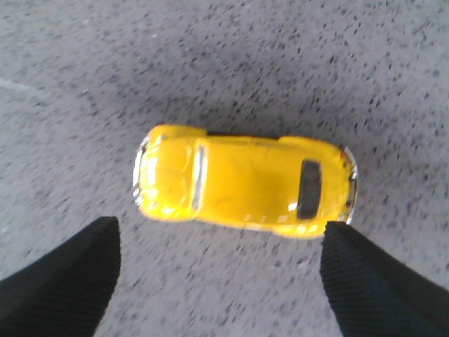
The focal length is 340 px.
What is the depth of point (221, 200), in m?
0.152
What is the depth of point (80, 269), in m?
0.087
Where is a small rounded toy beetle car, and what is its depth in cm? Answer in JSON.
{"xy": [287, 185], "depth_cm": 15.0}
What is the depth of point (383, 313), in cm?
7.9
